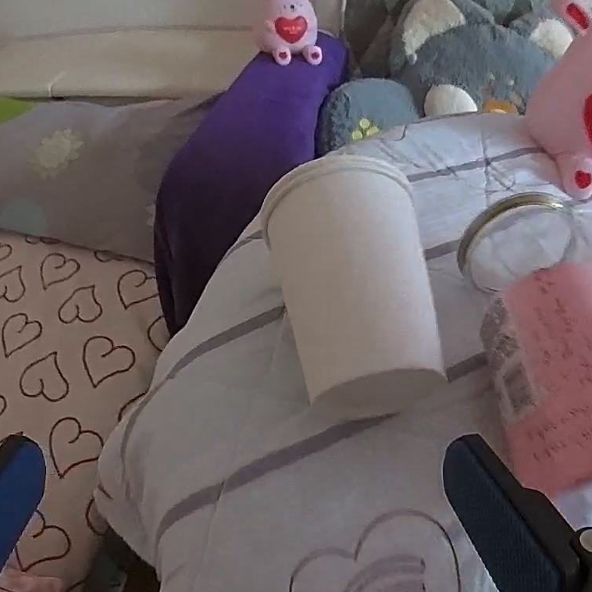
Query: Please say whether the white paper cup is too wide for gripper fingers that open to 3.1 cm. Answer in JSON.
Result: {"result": true}
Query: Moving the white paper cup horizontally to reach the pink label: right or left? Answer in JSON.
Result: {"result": "right"}
